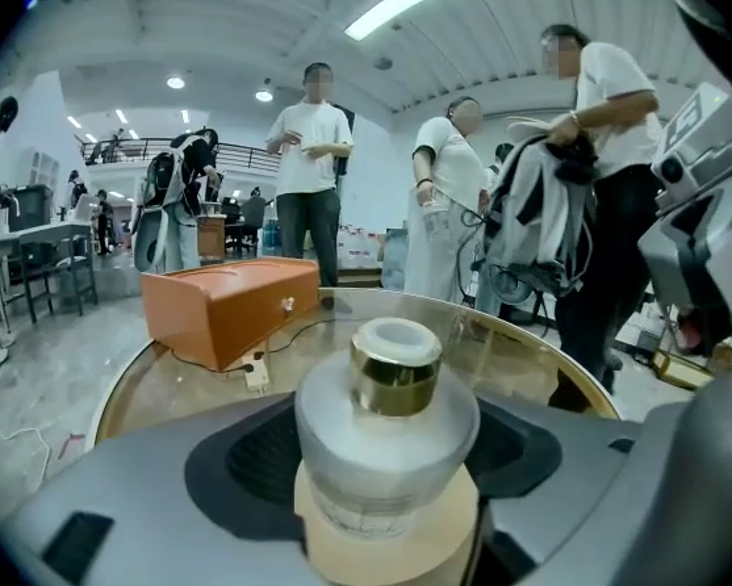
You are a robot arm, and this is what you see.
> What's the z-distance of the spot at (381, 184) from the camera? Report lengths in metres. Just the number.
3.188
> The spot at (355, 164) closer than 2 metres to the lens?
nope
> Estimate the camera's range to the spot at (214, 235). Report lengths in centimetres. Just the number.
158.6
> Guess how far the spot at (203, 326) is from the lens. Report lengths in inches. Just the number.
5.6
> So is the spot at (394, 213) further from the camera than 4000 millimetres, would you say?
nope
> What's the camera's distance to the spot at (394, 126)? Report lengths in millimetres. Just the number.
2763
